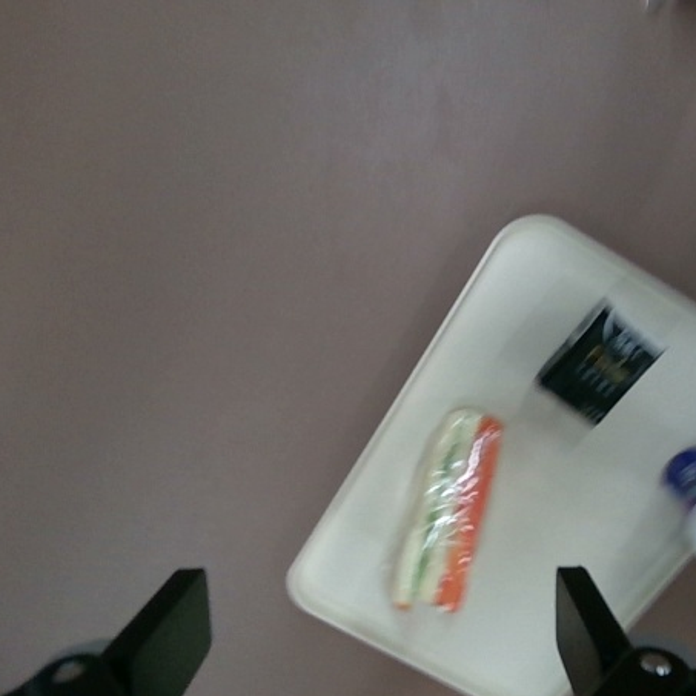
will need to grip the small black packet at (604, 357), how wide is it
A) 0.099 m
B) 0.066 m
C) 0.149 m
B
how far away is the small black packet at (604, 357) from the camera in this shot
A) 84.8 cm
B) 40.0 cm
B
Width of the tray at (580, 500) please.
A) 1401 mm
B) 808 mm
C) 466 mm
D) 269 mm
D
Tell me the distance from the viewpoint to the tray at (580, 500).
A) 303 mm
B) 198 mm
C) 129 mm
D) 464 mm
D
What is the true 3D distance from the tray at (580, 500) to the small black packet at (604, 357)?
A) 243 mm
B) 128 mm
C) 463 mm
B
